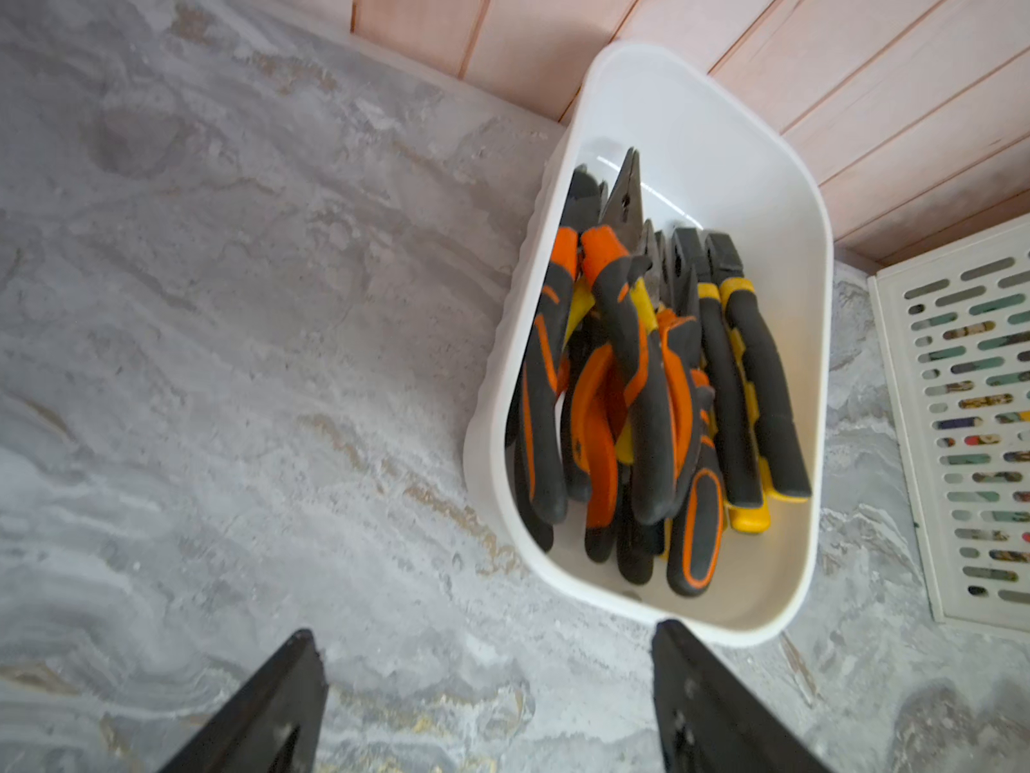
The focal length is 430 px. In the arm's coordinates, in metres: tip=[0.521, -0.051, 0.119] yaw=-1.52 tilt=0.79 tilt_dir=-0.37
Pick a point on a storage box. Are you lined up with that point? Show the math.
Storage box: pixel (492, 428)
Where the gripper would land if lowered straight down: (399, 575)
Offset right in the picture ≈ 0.017 m
Offset up in the picture ≈ 0.050 m
Picture right, in the arm's axes = (cos(yaw), sin(yaw)) = (cos(-1.52), sin(-1.52)) = (0.051, -0.999)
Picture up, in the arm's axes = (-sin(yaw), cos(yaw)) = (0.999, 0.051)
Move = offset right × picture right + offset up × picture up = 0.017 × (0.051, -0.999) + 0.050 × (0.999, 0.051) = (0.051, -0.014) m
New position = tip + move = (0.521, -0.051) + (0.051, -0.014) = (0.572, -0.065) m
Distance to move = √(0.051² + (-0.014)²) = 0.053 m
Lined up (within 0.02 m)? 0.053 ≥ 0.02, so no
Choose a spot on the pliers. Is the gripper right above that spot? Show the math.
Pliers: pixel (651, 375)
Where the gripper would land if lowered straight down: (399, 575)
Offset right in the picture ≈ 0.080 m
Offset up in the picture ≈ 0.072 m
Picture right, in the arm's axes = (cos(yaw), sin(yaw)) = (cos(-1.52), sin(-1.52)) = (0.051, -0.999)
Picture up, in the arm's axes = (-sin(yaw), cos(yaw)) = (0.999, 0.051)
Move = offset right × picture right + offset up × picture up = 0.080 × (0.051, -0.999) + 0.072 × (0.999, 0.051) = (0.076, -0.076) m
New position = tip + move = (0.521, -0.051) + (0.076, -0.076) = (0.597, -0.127) m
Distance to move = √(0.076² + (-0.076)²) = 0.107 m
Lined up (within 0.02 m)? 0.107 ≥ 0.02, so no
